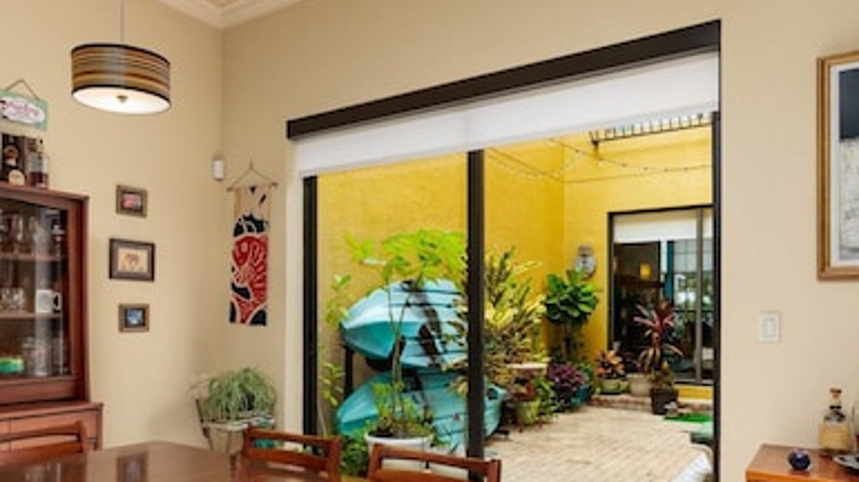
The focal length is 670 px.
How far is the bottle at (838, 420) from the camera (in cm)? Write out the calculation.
Edges: (832, 387), (837, 453)
True size ≈ 23.5 cm
Size in the image = sqrt((837 - 832)^2 + (453 - 387)^2) = 66 px
Depth = focal length * true size / size in the image = 670 * 23.5 / 66 = 238.6 cm
